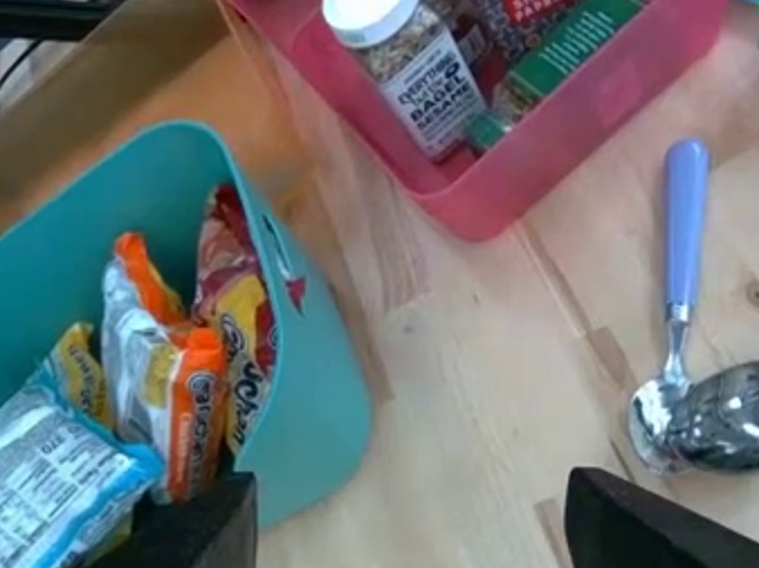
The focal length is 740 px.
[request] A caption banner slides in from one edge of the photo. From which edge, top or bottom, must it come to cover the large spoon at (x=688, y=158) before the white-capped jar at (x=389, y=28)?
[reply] Bottom
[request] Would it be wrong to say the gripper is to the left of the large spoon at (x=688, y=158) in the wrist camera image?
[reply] No
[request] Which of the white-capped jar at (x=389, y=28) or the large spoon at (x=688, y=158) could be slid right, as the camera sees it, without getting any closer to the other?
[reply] The large spoon
